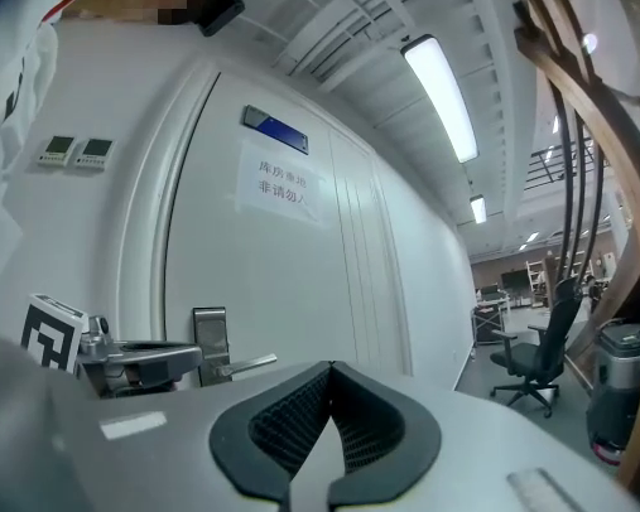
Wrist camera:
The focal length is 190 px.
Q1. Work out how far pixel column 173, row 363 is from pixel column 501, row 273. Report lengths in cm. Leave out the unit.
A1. 519.7

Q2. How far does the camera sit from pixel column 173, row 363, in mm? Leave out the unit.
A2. 146

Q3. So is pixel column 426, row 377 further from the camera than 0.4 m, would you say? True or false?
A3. true

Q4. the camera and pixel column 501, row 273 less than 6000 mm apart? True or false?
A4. true

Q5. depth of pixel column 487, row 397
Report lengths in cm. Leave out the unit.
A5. 106.7

